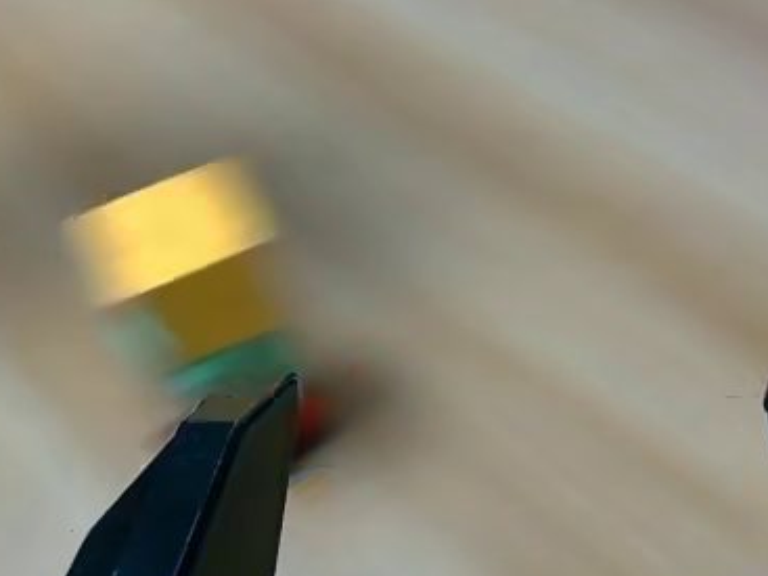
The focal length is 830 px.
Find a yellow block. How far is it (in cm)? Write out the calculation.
Location: (174, 250)
Edges: (154, 184), (217, 351)
Size in the image = √((217 - 154)² + (351 - 184)²) = 178 px
Real size ≈ 5.4 cm
Distance = focal length × real size / size in the image = 830 × 5.4 / 178 = 25.2 cm
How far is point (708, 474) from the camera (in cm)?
31.1
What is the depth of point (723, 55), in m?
0.460
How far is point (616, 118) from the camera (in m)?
0.434
